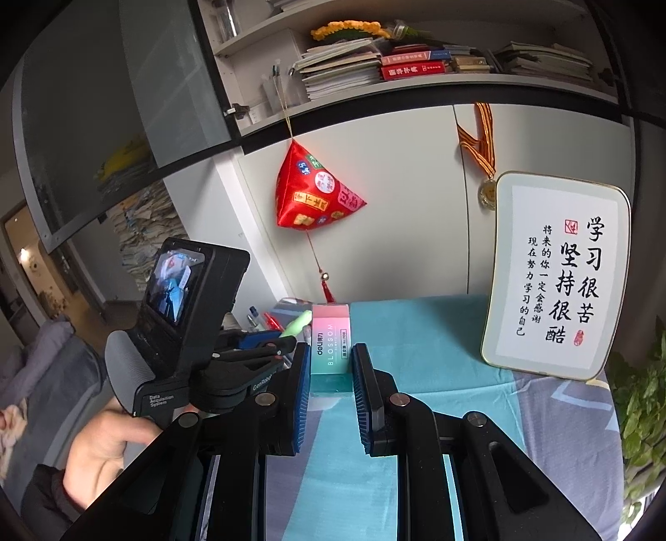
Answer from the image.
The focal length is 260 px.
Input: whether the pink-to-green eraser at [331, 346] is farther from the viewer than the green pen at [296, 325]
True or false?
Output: False.
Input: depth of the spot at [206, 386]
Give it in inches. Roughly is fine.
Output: 5 in.
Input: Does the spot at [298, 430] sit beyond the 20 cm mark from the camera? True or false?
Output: False.
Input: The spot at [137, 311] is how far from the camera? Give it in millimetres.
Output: 1967 mm.
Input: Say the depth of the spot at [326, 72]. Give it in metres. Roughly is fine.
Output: 0.42 m.
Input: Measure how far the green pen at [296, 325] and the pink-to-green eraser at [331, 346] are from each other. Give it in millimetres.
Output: 164 mm.
